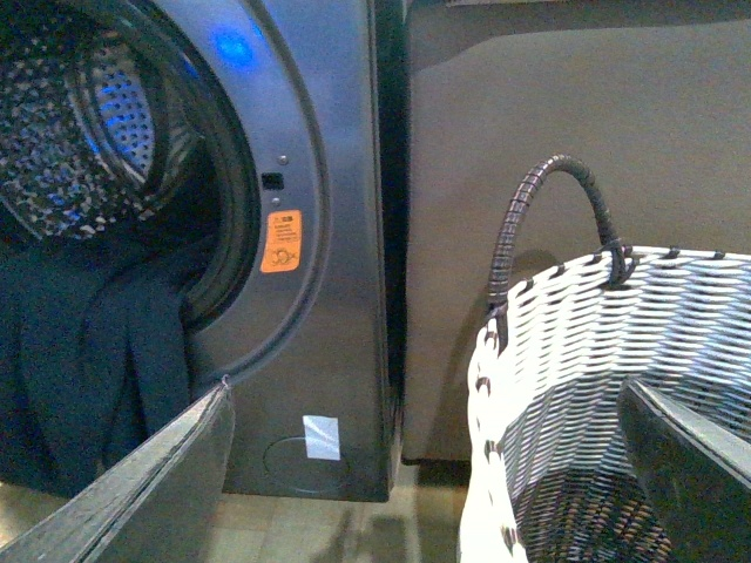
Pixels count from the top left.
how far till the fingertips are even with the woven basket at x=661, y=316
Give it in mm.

207

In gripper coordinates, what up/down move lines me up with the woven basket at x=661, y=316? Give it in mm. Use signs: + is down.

118

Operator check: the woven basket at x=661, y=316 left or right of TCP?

right

